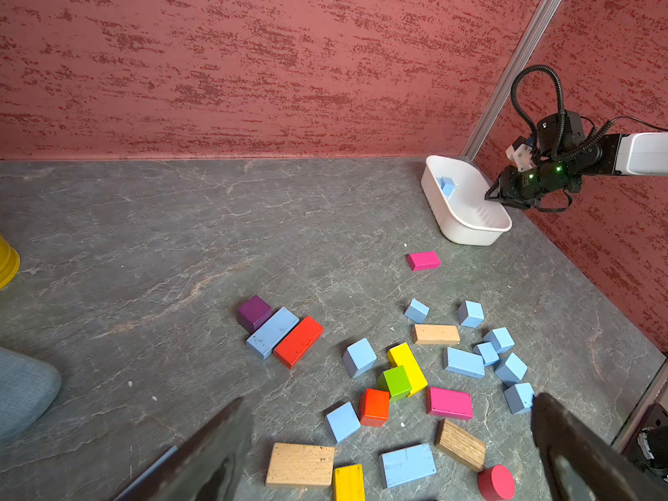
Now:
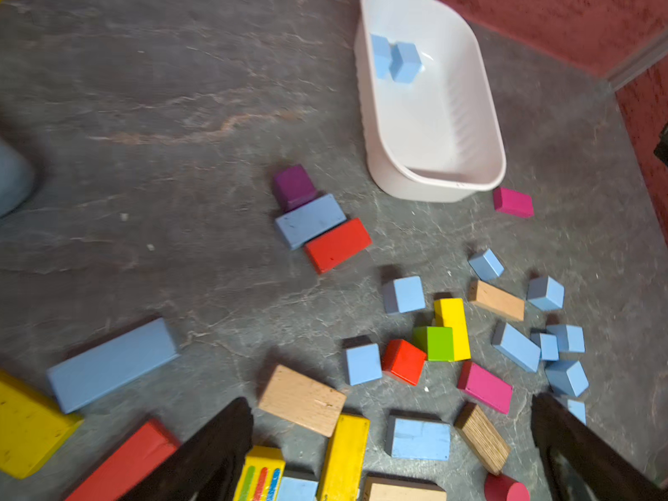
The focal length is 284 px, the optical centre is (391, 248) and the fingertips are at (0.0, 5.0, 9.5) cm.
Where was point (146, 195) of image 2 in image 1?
[144, 362]
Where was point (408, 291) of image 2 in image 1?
[360, 351]
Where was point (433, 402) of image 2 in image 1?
[411, 432]
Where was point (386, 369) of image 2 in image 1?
[361, 418]
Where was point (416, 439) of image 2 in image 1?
[404, 464]
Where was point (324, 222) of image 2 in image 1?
[283, 328]
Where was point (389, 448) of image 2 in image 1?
[385, 483]
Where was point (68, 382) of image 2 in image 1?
out of view
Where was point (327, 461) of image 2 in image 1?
out of view
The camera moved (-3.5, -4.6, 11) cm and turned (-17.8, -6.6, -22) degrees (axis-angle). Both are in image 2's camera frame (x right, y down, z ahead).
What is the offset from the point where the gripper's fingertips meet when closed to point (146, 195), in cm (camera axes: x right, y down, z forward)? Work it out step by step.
Match in image 1: (144, 362)
Lens distortion: small
Corrected for the turn = (144, 362) rotated by (17.8, 6.6, 22) degrees = (195, 183)
Parallax in x = 195 - 146 = 49 px
Pixels from centre = 195 - 391 = -196 px
Depth = (focal length * move right - pixels from centre * move ahead) / parallax = (284 * (-3.5) - (-196) * 11) / 49 = (-994 - (-2156)) / 49 = 1162 / 49 = 23.7 cm
Right of the camera ~ -20.4 cm
Down from the camera ~ -4.2 cm
From the fingertips = (right, down, depth) - fingertips = (-20.4, -4.2, 23.7) - (0.0, 5.0, 9.5) = (-20.4, -9.2, 14.2) cm
Between the fingers? no
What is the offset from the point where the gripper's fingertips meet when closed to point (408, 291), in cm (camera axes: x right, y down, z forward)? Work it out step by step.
Match in image 1: (360, 351)
Lens distortion: small, but non-square pixels can throw off triangulation
Depth ~ 27.7 cm
Right of the camera ~ 1.7 cm
Down from the camera ~ 4.0 cm
From the fingertips = (right, down, depth) - fingertips = (1.7, 4.0, 27.7) - (0.0, 5.0, 9.5) = (1.7, -1.0, 18.2) cm
Between the fingers? no
